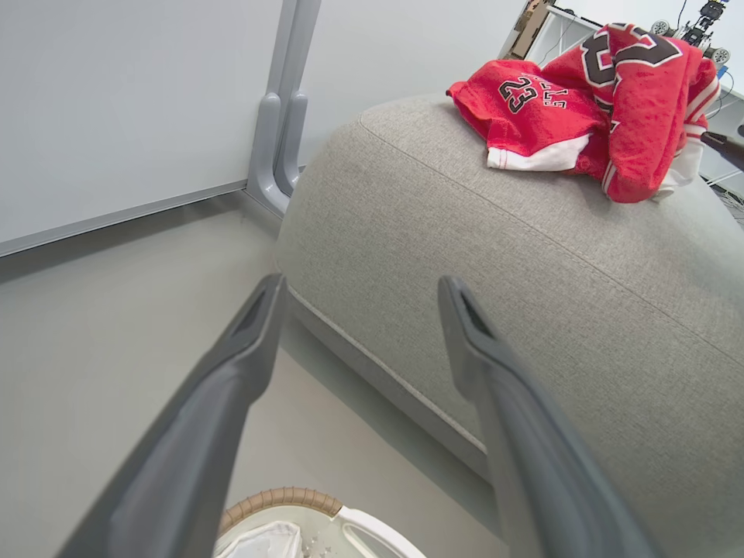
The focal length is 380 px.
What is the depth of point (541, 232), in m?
0.319
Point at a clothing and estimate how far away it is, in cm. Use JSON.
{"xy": [596, 117], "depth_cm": 34.8}
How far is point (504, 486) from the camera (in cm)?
6.6
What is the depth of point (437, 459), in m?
0.487
